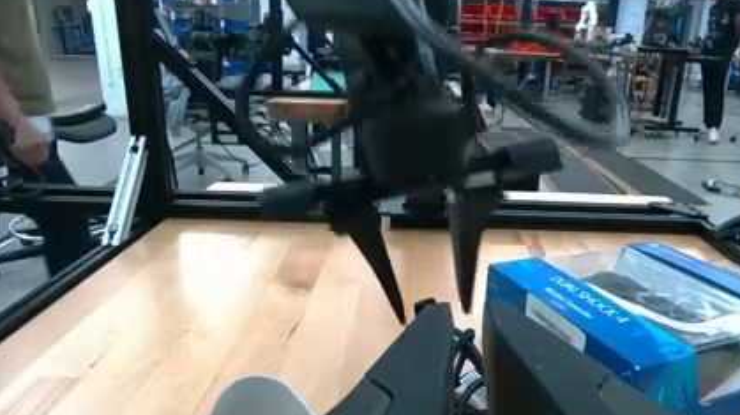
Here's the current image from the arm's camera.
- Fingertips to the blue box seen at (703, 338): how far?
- My estimate: 33.3 centimetres.
